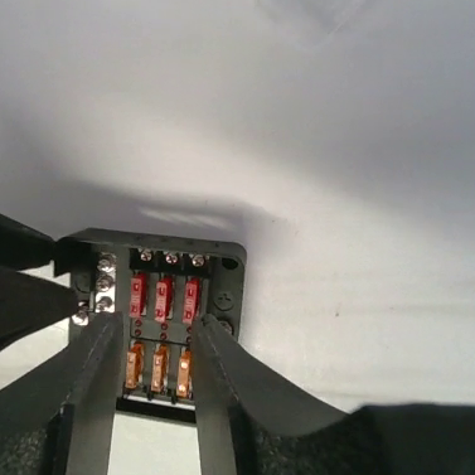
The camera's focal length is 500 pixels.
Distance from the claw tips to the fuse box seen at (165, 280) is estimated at 3 in.
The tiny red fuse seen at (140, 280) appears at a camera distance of 9 in.
